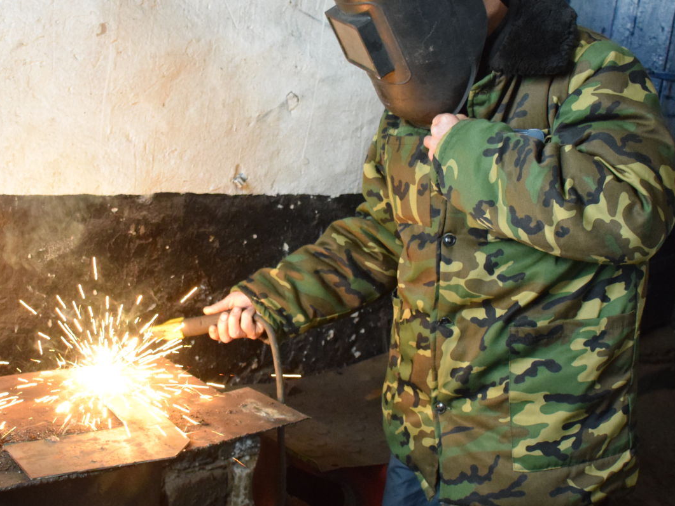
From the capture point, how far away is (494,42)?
2.01 m

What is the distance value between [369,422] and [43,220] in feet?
4.79

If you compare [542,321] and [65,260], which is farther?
[65,260]

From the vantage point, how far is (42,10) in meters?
2.32

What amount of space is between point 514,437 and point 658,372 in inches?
138

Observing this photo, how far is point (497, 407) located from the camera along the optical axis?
2.04m

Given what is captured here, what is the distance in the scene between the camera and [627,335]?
2.01 meters

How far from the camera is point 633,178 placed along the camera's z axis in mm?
1710

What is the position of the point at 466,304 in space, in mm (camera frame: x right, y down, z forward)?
(307, 121, 2032)

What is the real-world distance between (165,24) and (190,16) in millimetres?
100

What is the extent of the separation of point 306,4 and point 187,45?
0.53 metres

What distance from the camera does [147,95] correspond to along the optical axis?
2616 millimetres

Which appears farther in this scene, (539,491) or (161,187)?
(161,187)

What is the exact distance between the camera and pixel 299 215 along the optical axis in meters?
3.21

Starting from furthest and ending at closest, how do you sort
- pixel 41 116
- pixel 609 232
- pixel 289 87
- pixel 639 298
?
1. pixel 289 87
2. pixel 41 116
3. pixel 639 298
4. pixel 609 232

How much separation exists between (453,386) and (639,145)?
71 cm

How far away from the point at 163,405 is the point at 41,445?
1.19ft

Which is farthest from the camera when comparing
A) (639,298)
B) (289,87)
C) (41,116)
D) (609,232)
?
(289,87)

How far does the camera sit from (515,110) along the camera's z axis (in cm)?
198

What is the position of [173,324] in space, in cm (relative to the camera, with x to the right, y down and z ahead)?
(-41, 18, 211)

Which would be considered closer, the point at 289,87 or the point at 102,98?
the point at 102,98

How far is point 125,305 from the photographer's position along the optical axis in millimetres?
2756

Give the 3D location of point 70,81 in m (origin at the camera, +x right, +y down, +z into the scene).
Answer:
(-0.79, -0.51, 2.43)
